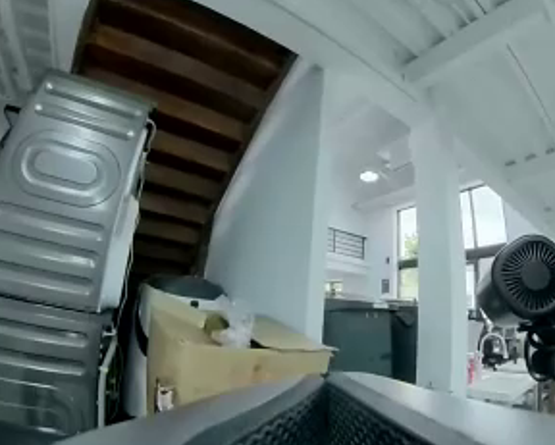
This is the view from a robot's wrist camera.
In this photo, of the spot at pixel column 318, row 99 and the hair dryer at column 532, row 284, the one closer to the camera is the hair dryer at column 532, row 284.
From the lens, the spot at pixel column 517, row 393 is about 1.3m away.
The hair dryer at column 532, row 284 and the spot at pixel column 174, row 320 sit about 1.2m from each other.
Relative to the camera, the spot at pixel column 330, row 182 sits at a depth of 1.5m.
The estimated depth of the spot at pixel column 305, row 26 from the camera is 1.4m.
